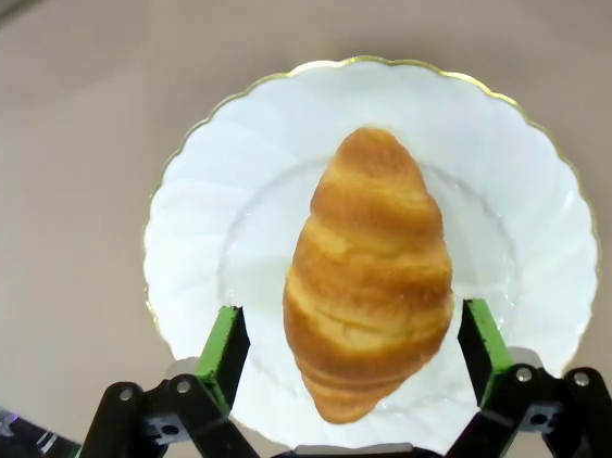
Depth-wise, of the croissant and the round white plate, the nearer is the croissant.
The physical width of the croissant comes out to 0.06 m.
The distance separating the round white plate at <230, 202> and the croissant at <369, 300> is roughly 0.07 m.
